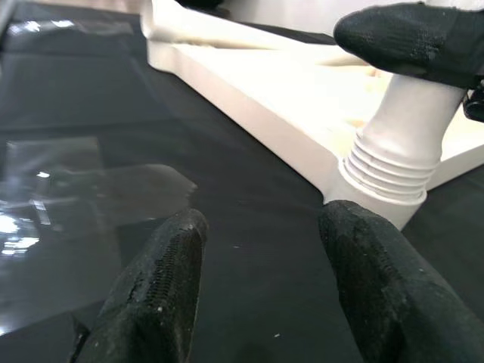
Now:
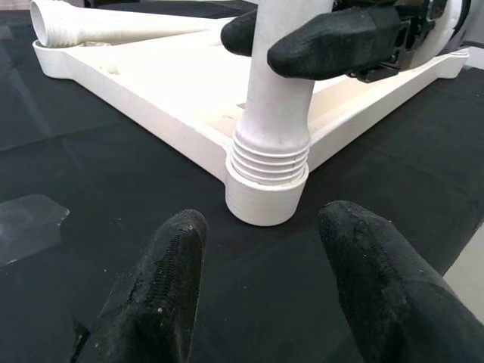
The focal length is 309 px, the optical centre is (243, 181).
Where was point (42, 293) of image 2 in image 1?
hidden
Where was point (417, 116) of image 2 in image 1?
out of view
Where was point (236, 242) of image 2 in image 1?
hidden
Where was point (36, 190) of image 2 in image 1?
[163, 162]
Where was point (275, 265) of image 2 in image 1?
hidden
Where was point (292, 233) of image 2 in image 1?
hidden
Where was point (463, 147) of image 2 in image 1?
out of view
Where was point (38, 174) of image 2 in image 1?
[163, 148]
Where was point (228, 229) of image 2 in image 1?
hidden
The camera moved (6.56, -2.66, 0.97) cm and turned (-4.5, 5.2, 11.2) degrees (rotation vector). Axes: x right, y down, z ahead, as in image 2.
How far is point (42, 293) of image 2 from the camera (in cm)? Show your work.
Same point in image 1: hidden, so can't triangulate
Depth by eye ≈ 17.0 cm
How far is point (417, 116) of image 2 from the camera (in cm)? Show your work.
Same point in image 1: out of view, so can't triangulate
Depth by eye ≈ 40.2 cm
